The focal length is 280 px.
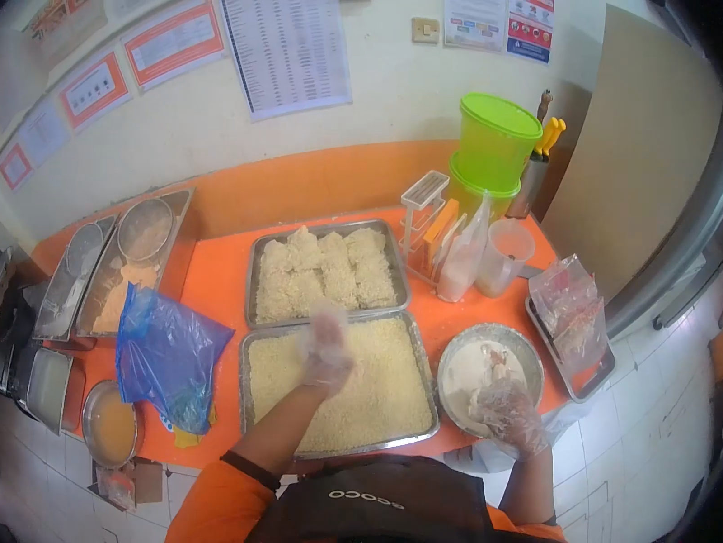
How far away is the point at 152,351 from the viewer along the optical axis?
17.59 inches

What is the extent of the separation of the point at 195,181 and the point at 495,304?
3.170ft

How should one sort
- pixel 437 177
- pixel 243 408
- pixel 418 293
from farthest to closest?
pixel 418 293 → pixel 437 177 → pixel 243 408

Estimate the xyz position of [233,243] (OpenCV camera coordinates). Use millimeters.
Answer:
(-387, -86, 778)

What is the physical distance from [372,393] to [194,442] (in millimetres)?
406

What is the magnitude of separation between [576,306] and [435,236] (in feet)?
1.22

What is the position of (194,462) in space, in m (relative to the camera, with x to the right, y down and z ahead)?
(-0.357, 0.431, 0.424)

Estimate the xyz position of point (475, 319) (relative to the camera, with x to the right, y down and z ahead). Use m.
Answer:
(0.272, 0.114, 0.617)

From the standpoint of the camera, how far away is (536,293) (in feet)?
1.72

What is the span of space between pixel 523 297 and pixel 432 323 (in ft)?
0.87

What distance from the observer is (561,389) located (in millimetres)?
591

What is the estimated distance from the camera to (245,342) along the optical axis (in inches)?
21.80

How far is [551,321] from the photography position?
1.618 feet

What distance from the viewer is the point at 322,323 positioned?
0.47 m

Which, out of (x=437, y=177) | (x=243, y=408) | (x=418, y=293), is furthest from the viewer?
(x=418, y=293)

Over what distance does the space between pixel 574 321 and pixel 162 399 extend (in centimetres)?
89.0

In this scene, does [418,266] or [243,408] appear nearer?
[243,408]

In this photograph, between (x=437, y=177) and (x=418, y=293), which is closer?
(x=437, y=177)

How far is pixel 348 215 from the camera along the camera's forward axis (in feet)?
2.68

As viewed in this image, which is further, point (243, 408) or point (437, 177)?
point (437, 177)

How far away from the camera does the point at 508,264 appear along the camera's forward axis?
1.684ft

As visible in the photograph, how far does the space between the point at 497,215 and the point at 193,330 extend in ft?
2.67

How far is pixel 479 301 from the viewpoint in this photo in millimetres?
643
